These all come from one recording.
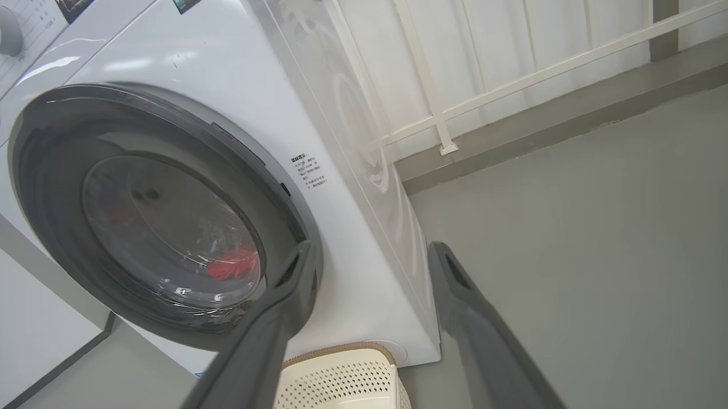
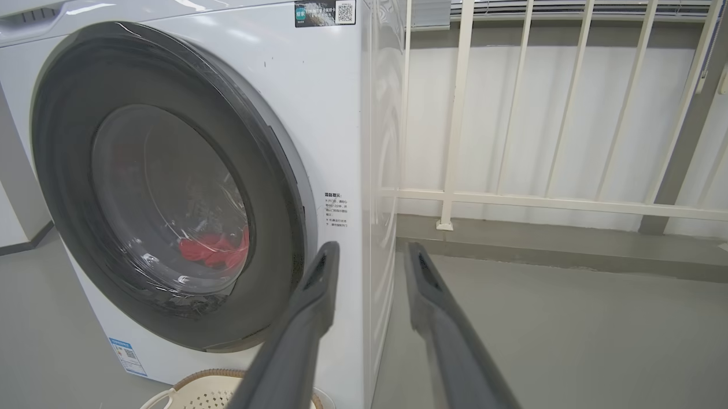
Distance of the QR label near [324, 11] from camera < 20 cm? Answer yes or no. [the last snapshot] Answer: No.
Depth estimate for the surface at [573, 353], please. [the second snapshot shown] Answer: 72.5 cm.
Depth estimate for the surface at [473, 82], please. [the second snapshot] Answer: 125.4 cm.
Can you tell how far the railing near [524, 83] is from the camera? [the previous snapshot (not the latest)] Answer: 116.5 cm.
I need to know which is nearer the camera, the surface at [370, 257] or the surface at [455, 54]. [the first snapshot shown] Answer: The surface at [370, 257].
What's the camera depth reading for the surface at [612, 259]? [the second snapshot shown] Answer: 107.4 cm.
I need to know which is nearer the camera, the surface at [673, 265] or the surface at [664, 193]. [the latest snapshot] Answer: The surface at [673, 265].
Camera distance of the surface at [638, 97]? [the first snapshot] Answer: 99.4 cm.
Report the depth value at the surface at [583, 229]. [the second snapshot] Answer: 131.4 cm.
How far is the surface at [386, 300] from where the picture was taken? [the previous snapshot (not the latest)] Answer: 47.9 cm.
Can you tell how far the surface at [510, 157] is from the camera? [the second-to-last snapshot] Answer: 115.5 cm.
